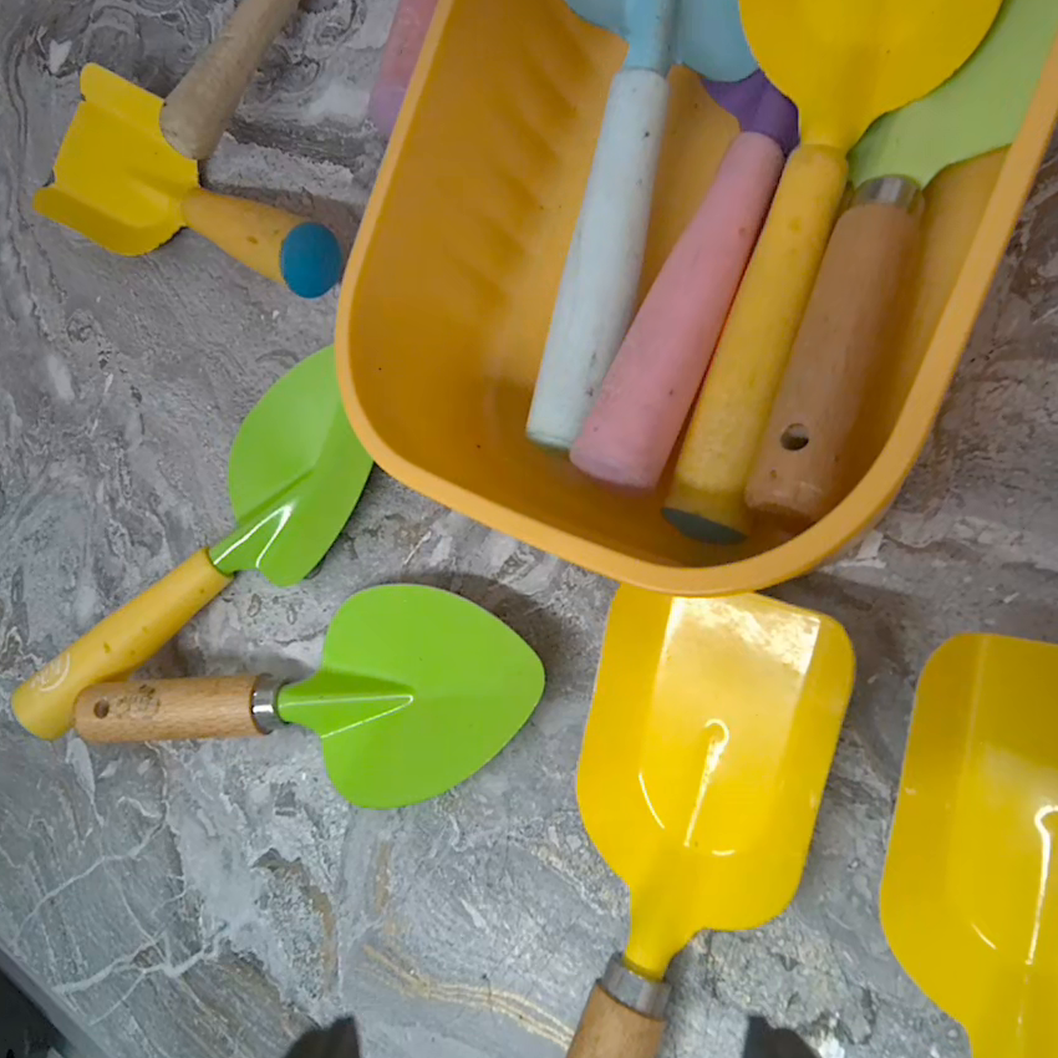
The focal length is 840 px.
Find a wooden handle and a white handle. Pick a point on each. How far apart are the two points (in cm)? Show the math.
Wooden handle: at (847, 323), depth ≈ 20.9 cm
White handle: at (606, 245), depth ≈ 24.0 cm
Gap across the image ≈ 6.6 cm
Depth gap = 24.0 − 20.9 = 3.1 cm
Distance = √(gap across the image² + depth gap²) = √(6.6² + 3.1²) = 7.3 cm
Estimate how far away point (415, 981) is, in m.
0.28
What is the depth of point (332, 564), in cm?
32.0
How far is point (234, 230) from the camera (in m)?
0.33
